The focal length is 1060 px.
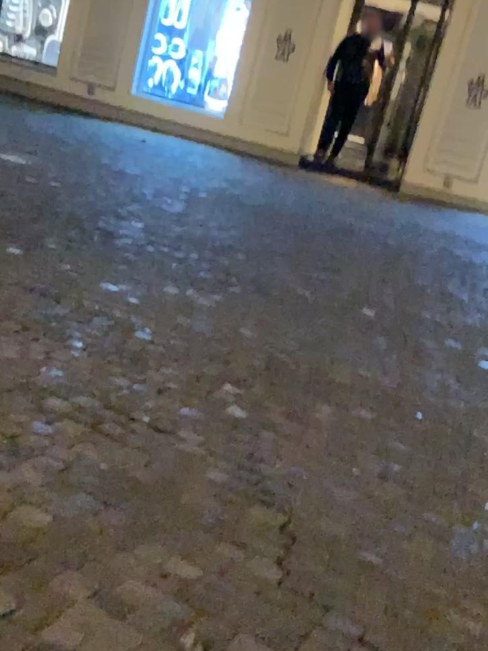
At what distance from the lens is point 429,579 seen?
2964 millimetres

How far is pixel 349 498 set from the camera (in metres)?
3.42

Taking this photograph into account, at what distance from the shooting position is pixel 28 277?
4892 mm

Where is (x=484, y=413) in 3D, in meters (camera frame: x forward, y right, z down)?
(4.72, 1.05, 0.39)

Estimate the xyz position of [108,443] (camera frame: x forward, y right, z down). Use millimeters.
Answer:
(3271, -420, 366)

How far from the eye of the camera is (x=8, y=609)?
2253mm

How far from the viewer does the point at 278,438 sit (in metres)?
3.74

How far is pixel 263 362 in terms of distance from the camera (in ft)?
14.8

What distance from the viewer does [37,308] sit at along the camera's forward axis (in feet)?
14.6

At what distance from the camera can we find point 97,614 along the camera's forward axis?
2.32 m

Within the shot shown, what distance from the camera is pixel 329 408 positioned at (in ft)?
13.8
